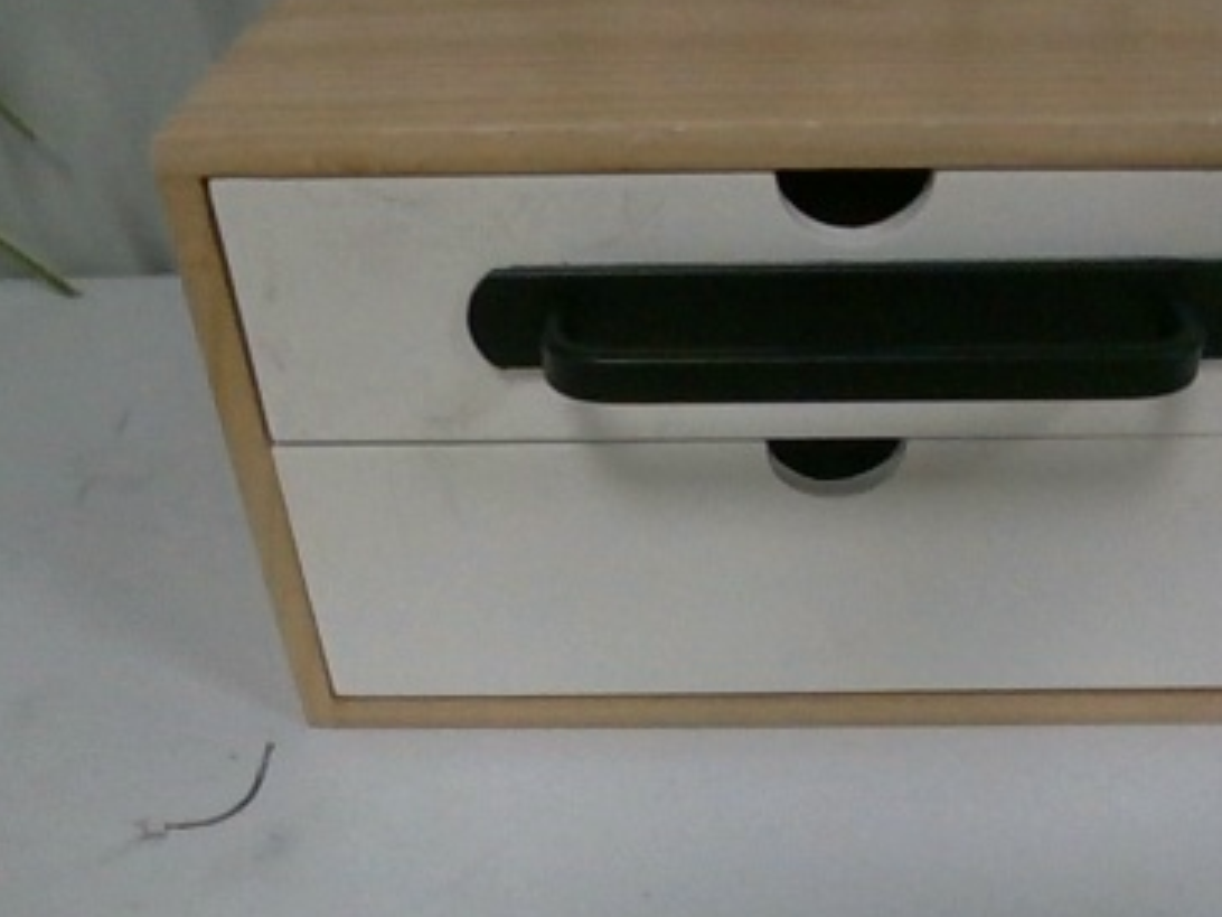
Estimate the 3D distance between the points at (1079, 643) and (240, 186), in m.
0.260
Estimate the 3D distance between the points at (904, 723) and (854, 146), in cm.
20.2
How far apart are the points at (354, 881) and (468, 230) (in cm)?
20.3
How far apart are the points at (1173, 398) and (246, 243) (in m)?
0.247
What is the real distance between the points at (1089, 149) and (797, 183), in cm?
7.1
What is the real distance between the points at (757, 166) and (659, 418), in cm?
7.6
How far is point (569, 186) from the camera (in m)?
0.320
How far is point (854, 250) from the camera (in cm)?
33.9
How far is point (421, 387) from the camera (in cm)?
35.5
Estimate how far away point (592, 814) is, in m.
0.402
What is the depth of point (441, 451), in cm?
37.1
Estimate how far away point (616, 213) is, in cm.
32.8
